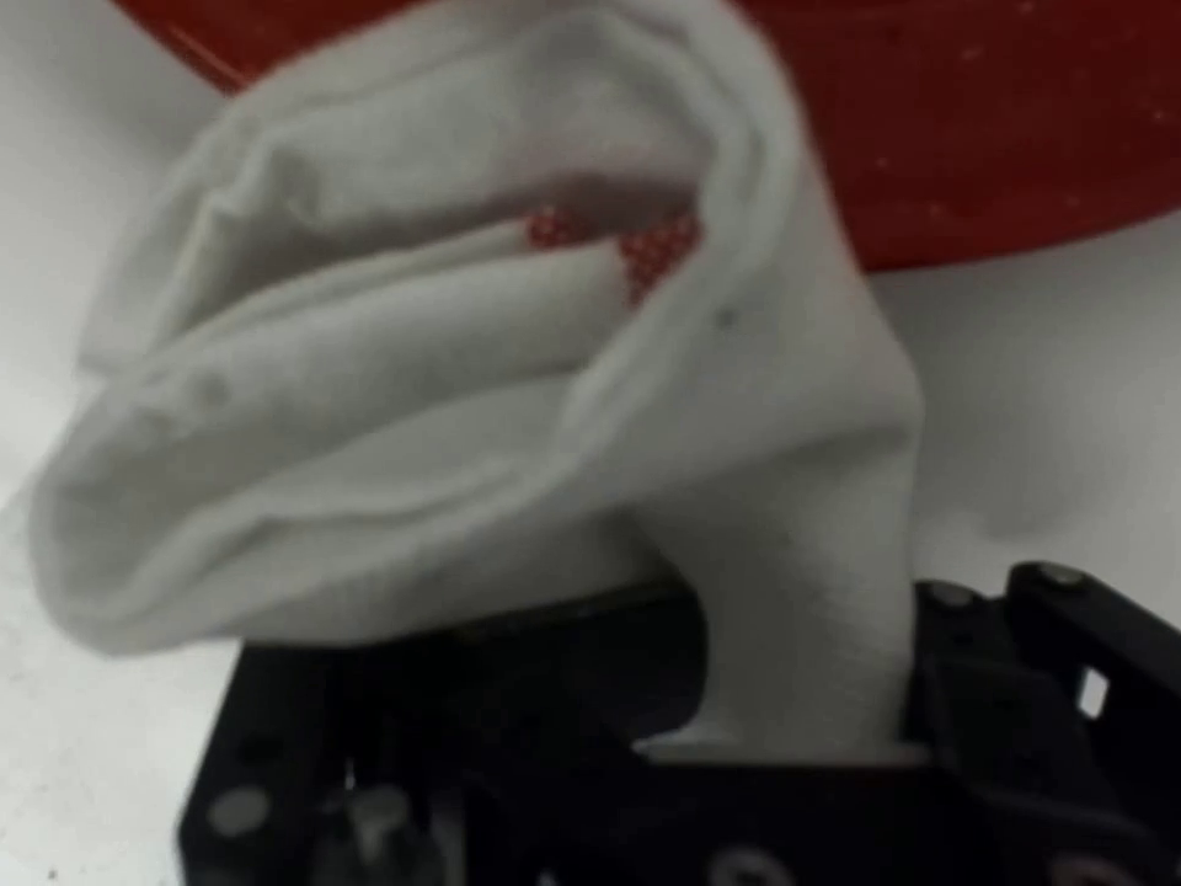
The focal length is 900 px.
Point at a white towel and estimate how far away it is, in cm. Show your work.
Pixel: (492, 348)
Edge pixels: (110, 277), (919, 406)
Apparent size = √((919 − 110)² + (406 − 277)²) = 819 px
Physical size ≈ 12.8 cm
Depth = focal length × physical size ÷ apparent size = 900 × 12.8 ÷ 819 = 14.1 cm
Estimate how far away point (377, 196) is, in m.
0.133
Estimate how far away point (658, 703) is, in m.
0.132
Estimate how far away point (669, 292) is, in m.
0.123
